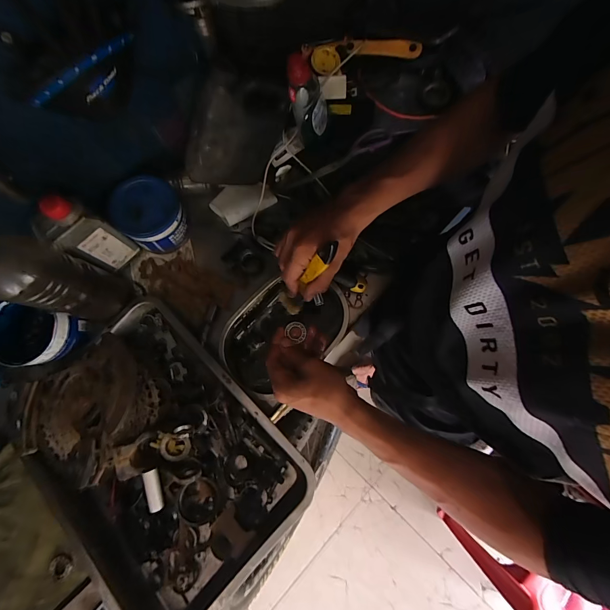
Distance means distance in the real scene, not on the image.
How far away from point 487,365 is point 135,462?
1.563 ft

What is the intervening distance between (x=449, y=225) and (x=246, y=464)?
0.505 m

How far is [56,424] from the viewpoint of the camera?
479 millimetres

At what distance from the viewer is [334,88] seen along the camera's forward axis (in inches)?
20.61

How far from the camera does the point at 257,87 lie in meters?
0.431

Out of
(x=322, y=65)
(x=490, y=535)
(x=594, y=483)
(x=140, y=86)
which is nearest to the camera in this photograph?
(x=594, y=483)

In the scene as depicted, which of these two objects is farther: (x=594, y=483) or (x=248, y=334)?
(x=248, y=334)

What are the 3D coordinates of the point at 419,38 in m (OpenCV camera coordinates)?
(0.197, -0.459, 0.516)

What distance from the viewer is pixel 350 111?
537mm

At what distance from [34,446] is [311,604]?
125.4 cm

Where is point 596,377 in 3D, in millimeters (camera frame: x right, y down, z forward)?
(174, 42, 195)

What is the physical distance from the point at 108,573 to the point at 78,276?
0.396 m

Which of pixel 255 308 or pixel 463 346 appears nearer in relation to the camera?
pixel 463 346

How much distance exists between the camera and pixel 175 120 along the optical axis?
50.6 cm

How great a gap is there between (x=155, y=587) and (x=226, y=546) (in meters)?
0.112

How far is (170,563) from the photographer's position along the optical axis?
464 millimetres

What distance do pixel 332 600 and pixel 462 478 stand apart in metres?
1.280

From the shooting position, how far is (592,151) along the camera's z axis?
0.603 ft

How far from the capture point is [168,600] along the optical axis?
1.555 ft

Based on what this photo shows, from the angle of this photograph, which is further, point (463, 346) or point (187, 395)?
point (187, 395)

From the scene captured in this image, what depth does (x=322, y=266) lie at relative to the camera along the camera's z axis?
40.0 centimetres

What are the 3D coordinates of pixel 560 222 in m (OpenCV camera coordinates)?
(0.164, -0.054, 0.203)

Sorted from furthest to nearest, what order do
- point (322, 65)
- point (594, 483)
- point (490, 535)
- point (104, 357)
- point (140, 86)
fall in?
point (322, 65)
point (104, 357)
point (140, 86)
point (490, 535)
point (594, 483)
